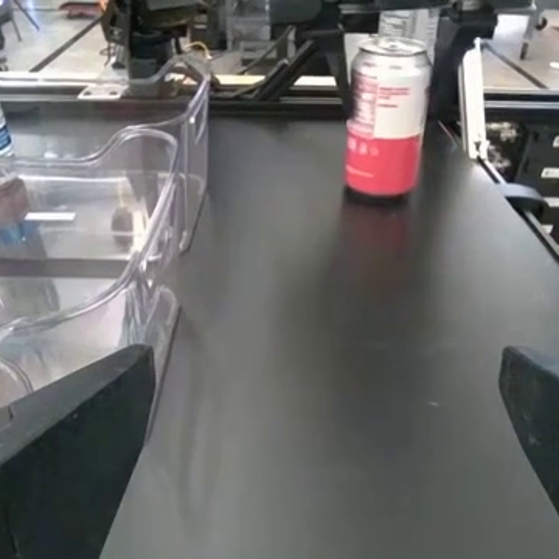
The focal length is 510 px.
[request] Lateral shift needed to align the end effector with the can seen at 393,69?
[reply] Just about 7.0 cm right.
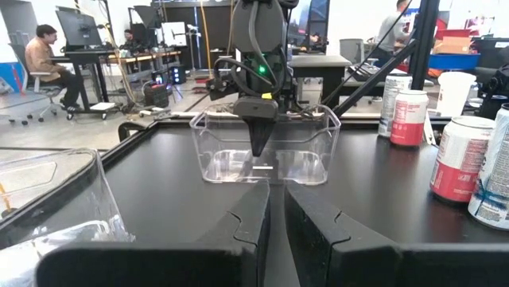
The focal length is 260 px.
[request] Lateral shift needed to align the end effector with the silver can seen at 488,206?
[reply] Just about 31.9 cm right.
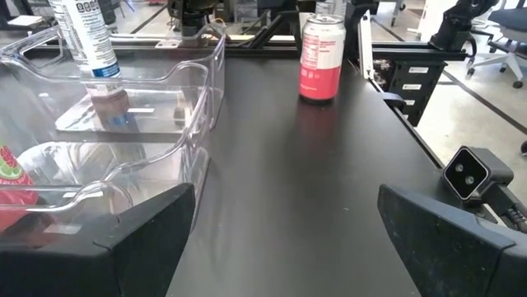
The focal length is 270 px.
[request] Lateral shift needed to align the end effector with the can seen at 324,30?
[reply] Just about 7.5 cm right.
